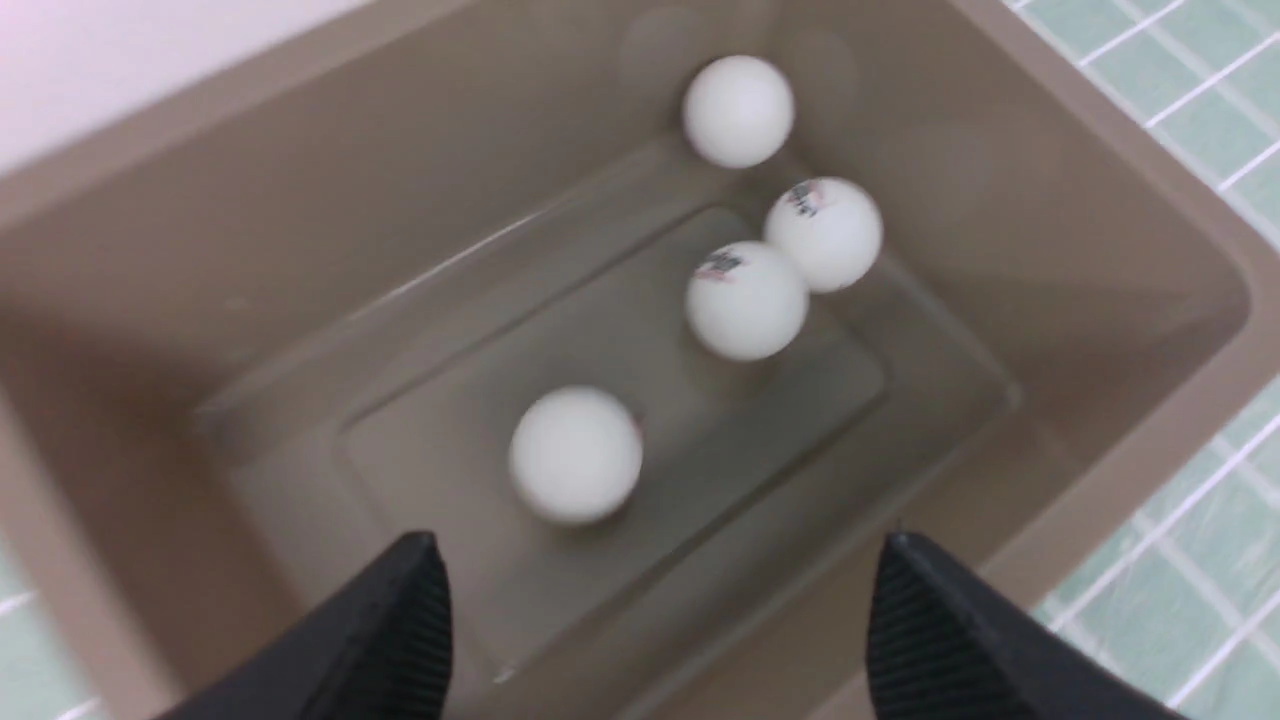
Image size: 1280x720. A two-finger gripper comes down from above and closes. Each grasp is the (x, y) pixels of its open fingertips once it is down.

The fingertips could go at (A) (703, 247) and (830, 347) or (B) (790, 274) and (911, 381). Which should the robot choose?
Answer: A

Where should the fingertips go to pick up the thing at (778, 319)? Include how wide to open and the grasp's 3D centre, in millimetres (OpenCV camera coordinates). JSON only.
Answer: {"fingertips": [[718, 238], [834, 342]], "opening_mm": 56, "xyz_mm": [47, -29, 322]}

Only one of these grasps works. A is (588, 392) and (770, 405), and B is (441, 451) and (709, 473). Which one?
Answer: B

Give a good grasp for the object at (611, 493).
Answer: [[479, 462], [671, 480]]

